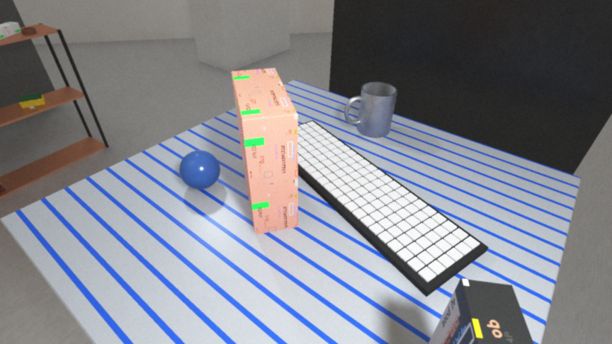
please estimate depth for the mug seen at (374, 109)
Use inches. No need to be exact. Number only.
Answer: 27
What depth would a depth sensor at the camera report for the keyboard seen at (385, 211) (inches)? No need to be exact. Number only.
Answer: 21
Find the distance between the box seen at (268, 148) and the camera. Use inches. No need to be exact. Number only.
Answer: 17
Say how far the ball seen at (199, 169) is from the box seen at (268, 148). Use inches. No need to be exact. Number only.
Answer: 7
